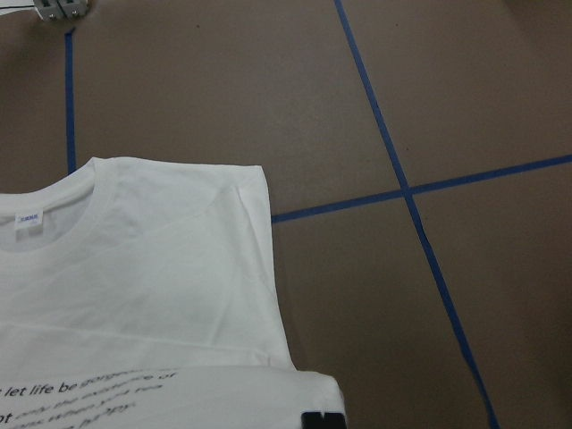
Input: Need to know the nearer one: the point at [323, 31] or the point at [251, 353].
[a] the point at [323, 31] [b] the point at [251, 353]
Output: b
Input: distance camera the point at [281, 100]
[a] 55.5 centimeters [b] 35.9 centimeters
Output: a
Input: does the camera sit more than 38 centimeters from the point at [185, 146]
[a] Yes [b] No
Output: a
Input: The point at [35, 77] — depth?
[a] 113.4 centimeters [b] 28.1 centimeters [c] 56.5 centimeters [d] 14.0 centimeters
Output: c
